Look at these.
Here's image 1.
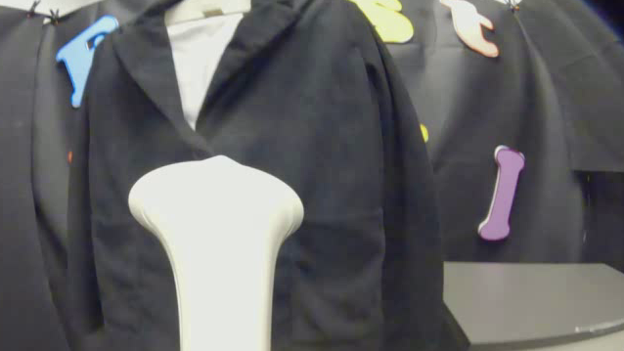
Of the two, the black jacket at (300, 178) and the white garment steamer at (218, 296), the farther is the black jacket.
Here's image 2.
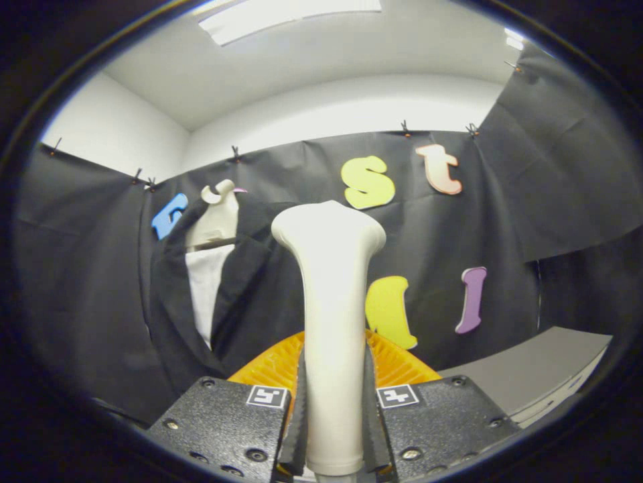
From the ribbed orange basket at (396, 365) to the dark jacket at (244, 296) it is 24 centimetres.
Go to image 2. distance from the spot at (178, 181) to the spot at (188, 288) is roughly 96 centimetres
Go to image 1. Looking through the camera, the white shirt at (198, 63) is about 34 centimetres away.
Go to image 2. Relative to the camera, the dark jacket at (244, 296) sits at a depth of 27 centimetres.
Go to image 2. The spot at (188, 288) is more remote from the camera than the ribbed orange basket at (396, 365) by 22 centimetres.
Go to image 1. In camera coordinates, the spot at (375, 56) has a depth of 36 centimetres.
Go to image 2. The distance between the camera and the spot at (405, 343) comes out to 62 centimetres.
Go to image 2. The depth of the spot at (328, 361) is 9 centimetres.
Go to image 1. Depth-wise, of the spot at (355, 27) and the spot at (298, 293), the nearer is the spot at (298, 293).
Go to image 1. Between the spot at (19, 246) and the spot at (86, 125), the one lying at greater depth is the spot at (19, 246).
